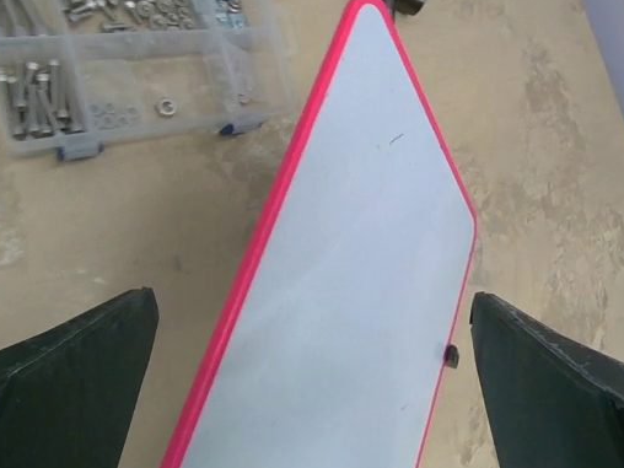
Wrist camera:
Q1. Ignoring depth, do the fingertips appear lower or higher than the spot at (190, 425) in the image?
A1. higher

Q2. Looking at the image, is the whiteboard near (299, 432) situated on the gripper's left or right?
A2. left

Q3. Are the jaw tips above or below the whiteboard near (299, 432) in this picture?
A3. above

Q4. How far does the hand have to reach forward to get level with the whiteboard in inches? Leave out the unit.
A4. 0.5

